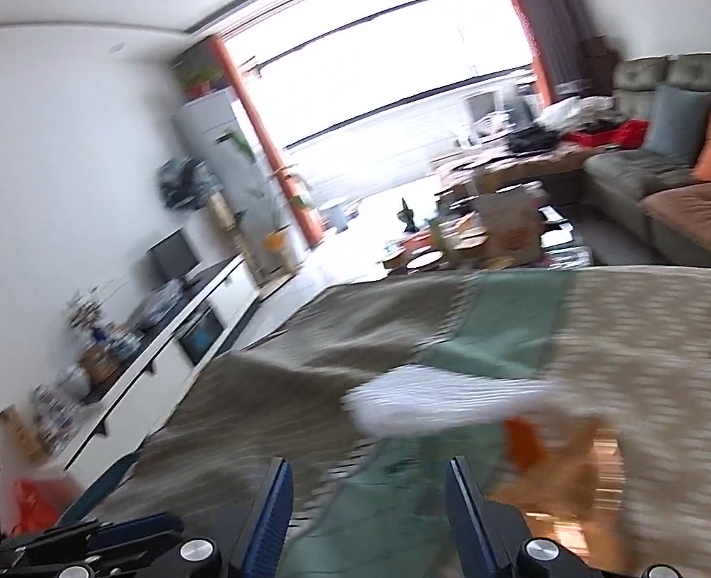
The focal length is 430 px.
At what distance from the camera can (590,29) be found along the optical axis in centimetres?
252.7

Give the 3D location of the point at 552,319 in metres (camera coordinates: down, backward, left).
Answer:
(0.018, -0.280, -0.139)

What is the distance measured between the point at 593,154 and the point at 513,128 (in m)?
1.681

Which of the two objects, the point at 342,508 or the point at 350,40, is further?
the point at 350,40

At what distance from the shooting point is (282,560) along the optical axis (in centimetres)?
18.7

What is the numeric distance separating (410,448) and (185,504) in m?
0.157

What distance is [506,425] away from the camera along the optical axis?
200mm

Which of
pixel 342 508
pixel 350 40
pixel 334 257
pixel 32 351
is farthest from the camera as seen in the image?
pixel 350 40

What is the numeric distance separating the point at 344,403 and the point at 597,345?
174 mm

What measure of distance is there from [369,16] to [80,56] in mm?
3018

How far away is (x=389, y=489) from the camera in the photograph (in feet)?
0.678

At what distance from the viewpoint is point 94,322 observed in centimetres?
186.9

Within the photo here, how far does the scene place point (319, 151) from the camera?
459.6 centimetres

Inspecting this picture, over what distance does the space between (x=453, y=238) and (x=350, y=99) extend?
151.28 inches

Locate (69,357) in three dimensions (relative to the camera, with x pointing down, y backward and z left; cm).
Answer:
(26.9, -170.7, 138.0)

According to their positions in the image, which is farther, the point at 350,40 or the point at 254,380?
the point at 350,40

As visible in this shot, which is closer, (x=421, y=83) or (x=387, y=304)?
(x=387, y=304)

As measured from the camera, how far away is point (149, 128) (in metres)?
2.824

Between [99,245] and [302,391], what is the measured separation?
91.38 inches

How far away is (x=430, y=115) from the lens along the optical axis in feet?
13.888

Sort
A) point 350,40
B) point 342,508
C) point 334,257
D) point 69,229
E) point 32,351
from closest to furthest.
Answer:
point 342,508 < point 32,351 < point 69,229 < point 334,257 < point 350,40

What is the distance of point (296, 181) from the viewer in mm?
3494

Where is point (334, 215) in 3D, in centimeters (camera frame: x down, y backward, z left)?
(-67.2, -388.6, 19.4)
